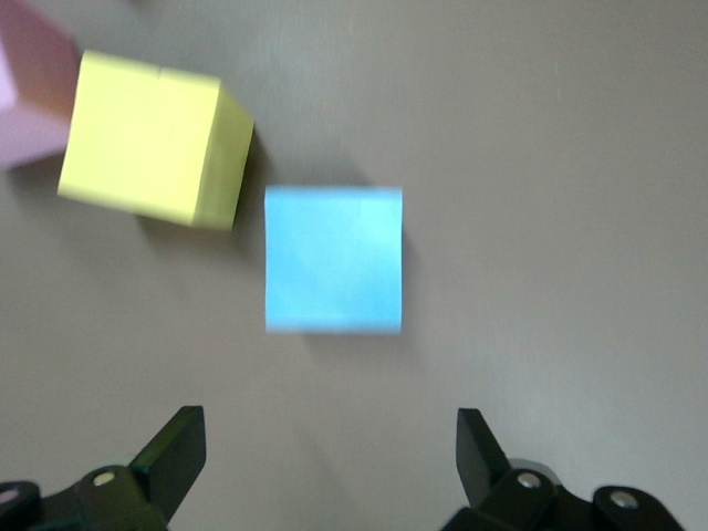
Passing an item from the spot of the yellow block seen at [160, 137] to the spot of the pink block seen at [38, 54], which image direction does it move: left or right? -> Left.
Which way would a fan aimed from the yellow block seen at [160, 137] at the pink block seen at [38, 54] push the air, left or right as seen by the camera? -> Left.
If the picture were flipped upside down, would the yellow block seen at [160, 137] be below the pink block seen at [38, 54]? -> No.
